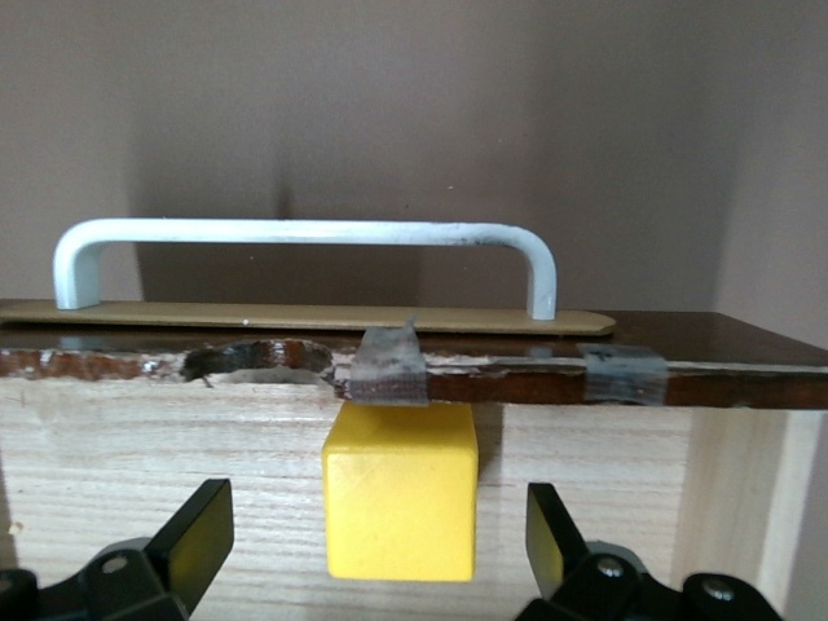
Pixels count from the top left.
### Annotating this image, I draw a line starting at the gripper and ending at the white handle. Does it head right or left?
left

### Which border of the frame, right or left, lies nearest the white handle?
left

### A graduated filter darkens the photo progressively toward its bottom edge. Which of the yellow block @ 397,465 or the white handle gets darkened more?
the yellow block

